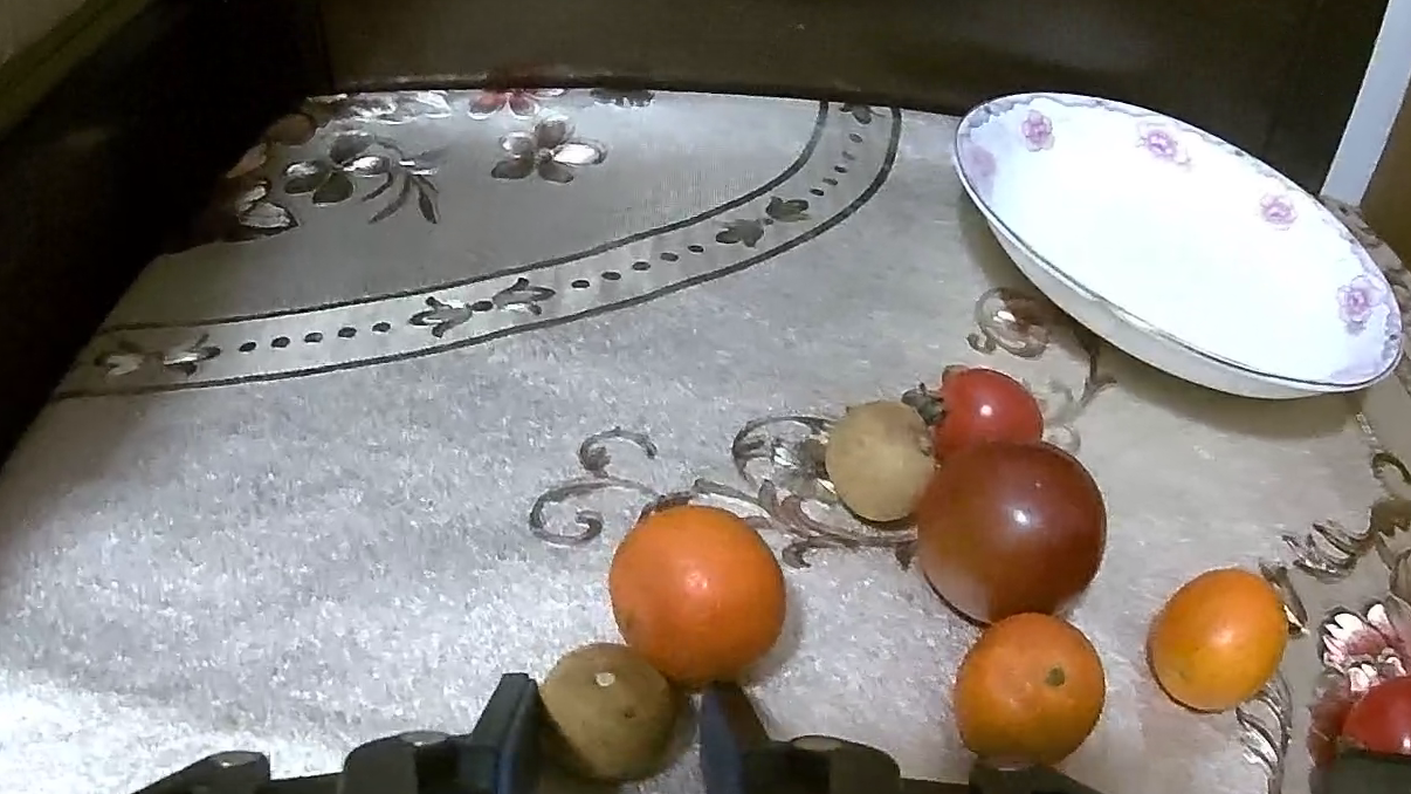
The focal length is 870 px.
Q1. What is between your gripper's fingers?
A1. A small round brown fruit

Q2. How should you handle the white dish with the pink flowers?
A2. Grip it gently by the rim and avoid knocking it, since it looks breakable.

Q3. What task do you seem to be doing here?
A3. You seem to be picking up pieces of fruit from the cloth, perhaps to put them in the dish.

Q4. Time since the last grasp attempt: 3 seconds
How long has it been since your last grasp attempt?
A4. It has been 3 seconds since the last grasp attempt.

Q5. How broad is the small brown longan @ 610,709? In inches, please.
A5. The breadth of the small brown longan @ 610,709 is about 1.0 inches.

